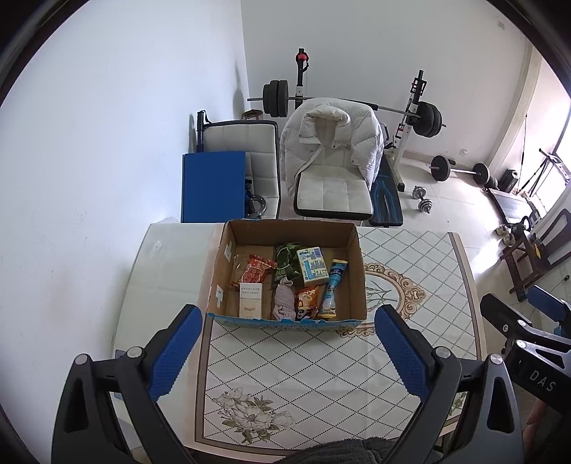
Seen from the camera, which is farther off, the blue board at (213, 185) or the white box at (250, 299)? The blue board is further away.
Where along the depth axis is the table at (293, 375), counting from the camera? About 17.5 in.
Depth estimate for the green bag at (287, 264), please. Its depth is about 21.3 in.
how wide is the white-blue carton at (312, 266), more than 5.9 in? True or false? false
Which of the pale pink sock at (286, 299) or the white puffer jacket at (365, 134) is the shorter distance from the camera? That's the pale pink sock.
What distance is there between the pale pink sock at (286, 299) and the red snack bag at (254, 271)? Approximately 4.4 in.
